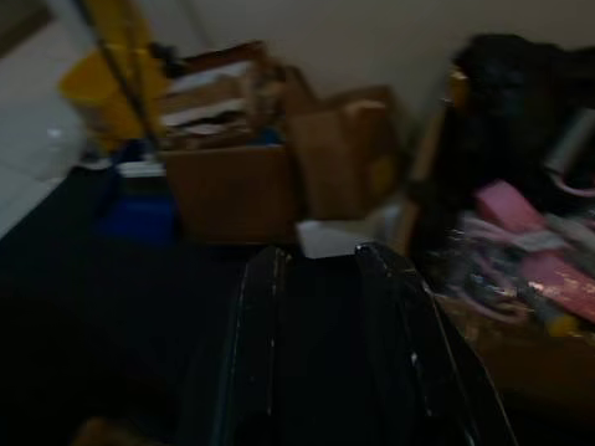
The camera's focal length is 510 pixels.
The depth of the spot at pixel <255, 73> is 983 mm.
Between the spot at pixel <578, 147> and the spot at pixel <379, 206>, the object deeper in the scene is the spot at pixel <379, 206>.
The photo places the spot at pixel <386, 213> at a depth of 948 mm.
Measured from the camera, the spot at pixel <379, 159> is 956 mm away.
The z-distance from the camera to the spot at pixel <276, 232> is 1065 mm.
